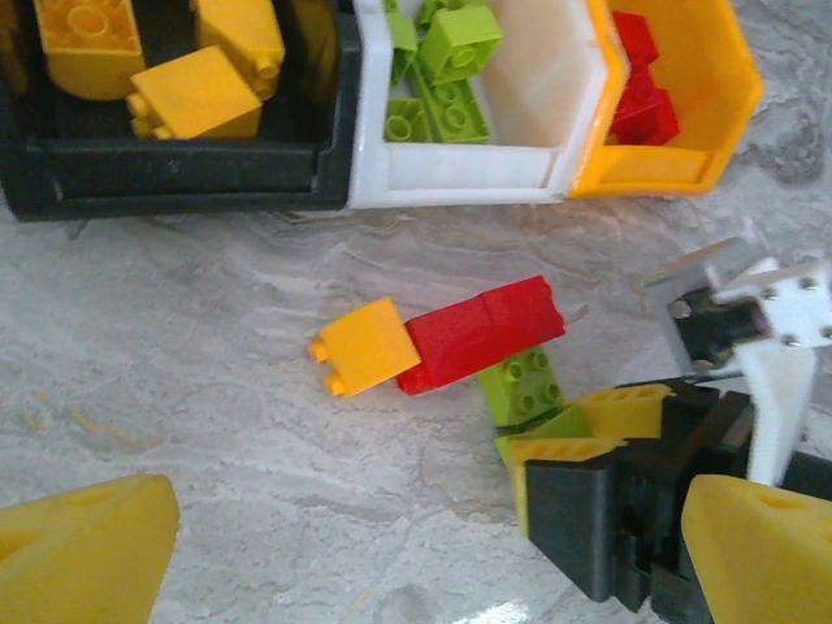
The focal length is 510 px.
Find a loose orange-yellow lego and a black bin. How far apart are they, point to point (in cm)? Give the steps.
Loose orange-yellow lego: at (368, 345), depth: about 20.7 cm
Black bin: at (182, 169), depth: about 18.8 cm
Offset across the image: about 9.4 cm
Depth offset = 20.7 - 18.8 = 1.9 cm
Straight-line distance = sqrt(offset across the image^2 + depth offset^2) = sqrt(9.4^2 + 1.9^2) = 9.6 cm
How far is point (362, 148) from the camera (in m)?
0.208
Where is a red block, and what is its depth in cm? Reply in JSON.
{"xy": [484, 333], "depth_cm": 23.1}
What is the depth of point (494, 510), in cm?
24.4
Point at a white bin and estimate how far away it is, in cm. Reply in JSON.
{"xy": [455, 169], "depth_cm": 23.7}
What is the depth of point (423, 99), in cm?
27.3
